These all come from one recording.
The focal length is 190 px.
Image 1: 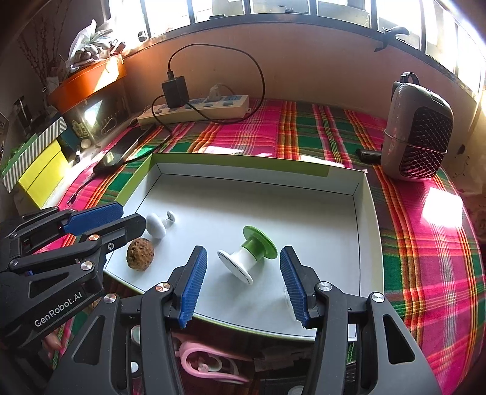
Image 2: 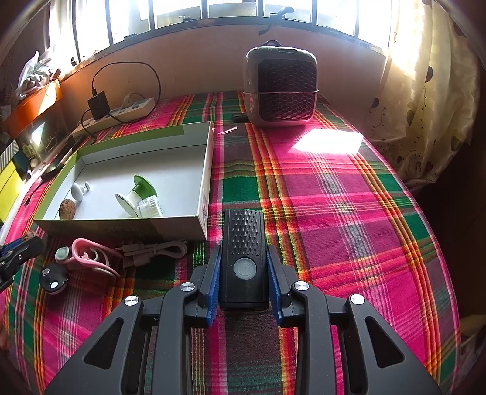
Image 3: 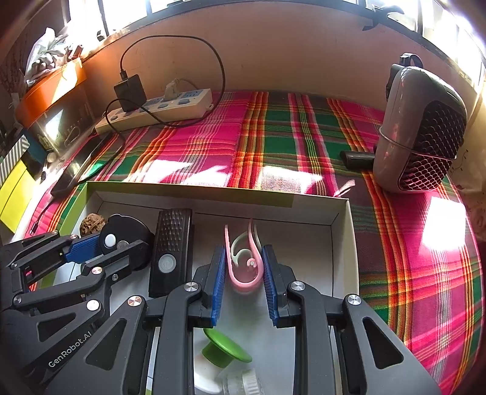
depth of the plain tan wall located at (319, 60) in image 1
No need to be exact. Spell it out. twenty-nine centimetres
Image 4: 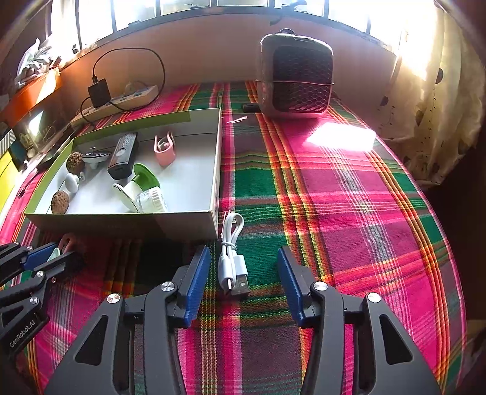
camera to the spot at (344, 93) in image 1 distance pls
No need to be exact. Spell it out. thirty-two centimetres
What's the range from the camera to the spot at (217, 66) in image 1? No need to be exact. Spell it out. thirty-six centimetres
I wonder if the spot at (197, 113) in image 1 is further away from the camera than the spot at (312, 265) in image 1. yes
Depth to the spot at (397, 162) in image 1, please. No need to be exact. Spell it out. sixteen centimetres
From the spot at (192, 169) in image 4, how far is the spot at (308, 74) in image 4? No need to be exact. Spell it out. twenty centimetres
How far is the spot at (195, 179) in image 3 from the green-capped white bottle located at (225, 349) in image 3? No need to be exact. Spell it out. fifteen centimetres
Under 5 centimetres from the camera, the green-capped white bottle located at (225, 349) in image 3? no
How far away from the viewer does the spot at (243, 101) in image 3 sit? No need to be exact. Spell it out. twenty-nine centimetres
